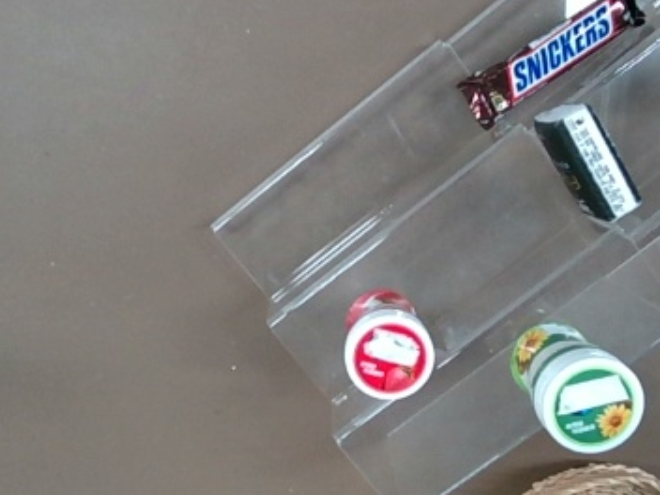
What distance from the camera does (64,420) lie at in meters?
0.628

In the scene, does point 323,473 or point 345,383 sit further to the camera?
point 323,473

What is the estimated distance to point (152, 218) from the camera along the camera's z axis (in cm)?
60.1

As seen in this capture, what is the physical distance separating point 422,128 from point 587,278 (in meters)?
0.171

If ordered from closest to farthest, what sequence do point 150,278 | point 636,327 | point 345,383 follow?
point 636,327 → point 345,383 → point 150,278

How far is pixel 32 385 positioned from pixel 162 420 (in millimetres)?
111

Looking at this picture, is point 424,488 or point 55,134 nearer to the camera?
point 424,488

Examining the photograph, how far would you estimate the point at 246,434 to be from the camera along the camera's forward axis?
628 mm

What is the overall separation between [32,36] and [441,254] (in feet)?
1.175

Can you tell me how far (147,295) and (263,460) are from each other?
172mm

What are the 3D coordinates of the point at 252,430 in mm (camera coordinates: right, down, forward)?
(-66, 156, 628)

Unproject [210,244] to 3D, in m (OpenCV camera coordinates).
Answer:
(-0.096, -0.002, 0.604)

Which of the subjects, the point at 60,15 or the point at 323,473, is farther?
the point at 323,473

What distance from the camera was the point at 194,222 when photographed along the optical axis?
1.973 feet

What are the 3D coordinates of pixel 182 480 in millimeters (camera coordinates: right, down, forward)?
(-127, 202, 636)

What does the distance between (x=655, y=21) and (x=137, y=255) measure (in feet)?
1.413

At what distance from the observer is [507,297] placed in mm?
603

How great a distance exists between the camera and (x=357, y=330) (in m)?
0.405

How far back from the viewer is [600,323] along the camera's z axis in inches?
20.35

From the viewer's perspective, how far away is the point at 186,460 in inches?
24.90

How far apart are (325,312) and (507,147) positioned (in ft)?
0.623

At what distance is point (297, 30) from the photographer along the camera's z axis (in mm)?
576

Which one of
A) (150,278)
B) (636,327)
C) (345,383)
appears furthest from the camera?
(150,278)
